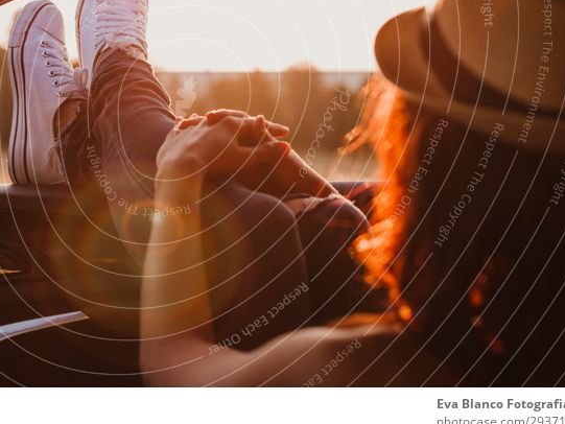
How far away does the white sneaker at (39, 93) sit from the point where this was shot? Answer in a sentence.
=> Relative to the camera, the white sneaker at (39, 93) sits at a depth of 118.2 centimetres.
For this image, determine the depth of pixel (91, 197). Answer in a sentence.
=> The depth of pixel (91, 197) is 113.2 centimetres.
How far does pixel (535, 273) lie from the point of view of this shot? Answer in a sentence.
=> The camera sees pixel (535, 273) at a depth of 75.0 centimetres.
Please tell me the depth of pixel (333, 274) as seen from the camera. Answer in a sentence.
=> Pixel (333, 274) lies at roughly 96.3 centimetres from the camera.
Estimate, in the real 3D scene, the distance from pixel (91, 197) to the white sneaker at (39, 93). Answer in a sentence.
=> Measured point to point, pixel (91, 197) and the white sneaker at (39, 93) are 17.3 centimetres apart.
